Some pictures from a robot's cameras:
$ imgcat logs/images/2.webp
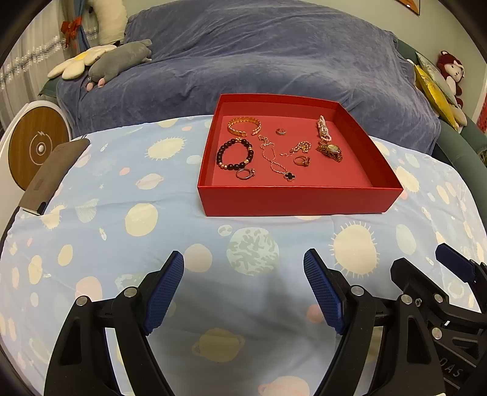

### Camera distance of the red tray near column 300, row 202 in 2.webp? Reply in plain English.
It's 18.9 centimetres away.

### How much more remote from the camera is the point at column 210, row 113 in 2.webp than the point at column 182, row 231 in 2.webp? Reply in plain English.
51.3 centimetres behind.

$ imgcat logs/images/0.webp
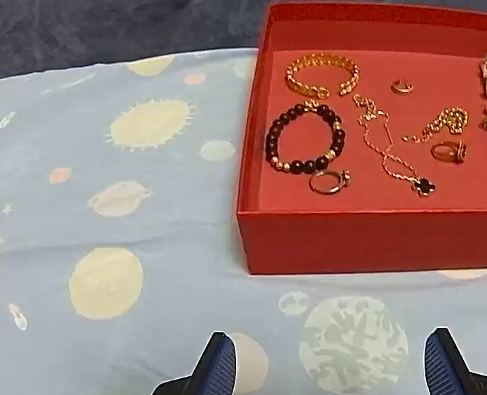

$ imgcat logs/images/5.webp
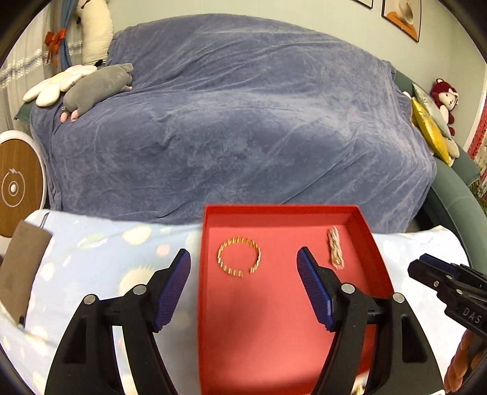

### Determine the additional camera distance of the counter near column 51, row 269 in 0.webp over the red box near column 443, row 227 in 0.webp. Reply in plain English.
It's 5.7 centimetres farther away.

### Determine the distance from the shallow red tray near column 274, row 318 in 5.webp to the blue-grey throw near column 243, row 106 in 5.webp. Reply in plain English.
About 65.8 centimetres, straight-line.

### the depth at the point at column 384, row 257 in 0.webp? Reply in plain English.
About 20.5 centimetres from the camera.

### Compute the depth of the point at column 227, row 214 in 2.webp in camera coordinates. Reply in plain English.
About 20.3 centimetres.

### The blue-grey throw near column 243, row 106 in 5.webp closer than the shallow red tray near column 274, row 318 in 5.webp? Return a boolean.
False

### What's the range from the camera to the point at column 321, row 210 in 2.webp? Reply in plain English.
Looks like 20.0 centimetres.

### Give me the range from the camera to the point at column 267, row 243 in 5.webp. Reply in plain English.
The camera is 26.9 centimetres from the point at column 267, row 243 in 5.webp.

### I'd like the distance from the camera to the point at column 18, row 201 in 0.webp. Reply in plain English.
It's 28.4 centimetres away.

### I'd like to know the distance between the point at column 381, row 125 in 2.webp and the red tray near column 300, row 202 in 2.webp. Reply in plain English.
About 84.0 centimetres apart.

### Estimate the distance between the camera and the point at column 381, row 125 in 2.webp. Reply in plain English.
About 65.7 centimetres.

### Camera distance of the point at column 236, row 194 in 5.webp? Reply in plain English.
Its depth is about 70.1 centimetres.

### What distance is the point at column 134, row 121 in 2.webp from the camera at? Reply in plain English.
The depth is 71.7 centimetres.

